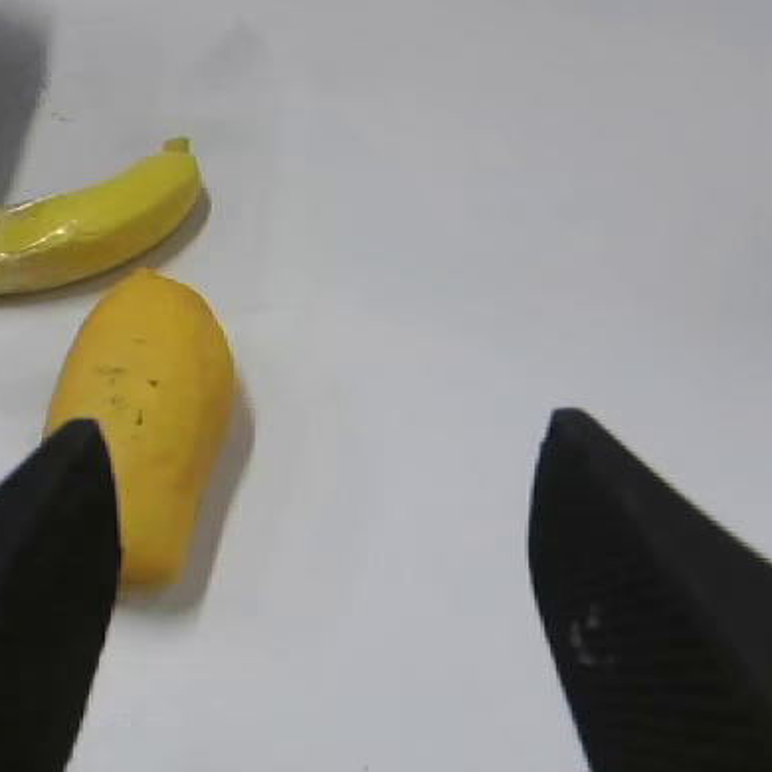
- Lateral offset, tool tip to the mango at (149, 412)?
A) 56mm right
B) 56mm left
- B
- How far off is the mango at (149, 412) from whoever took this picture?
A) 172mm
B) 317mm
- B
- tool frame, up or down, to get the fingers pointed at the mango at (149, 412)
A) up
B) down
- B
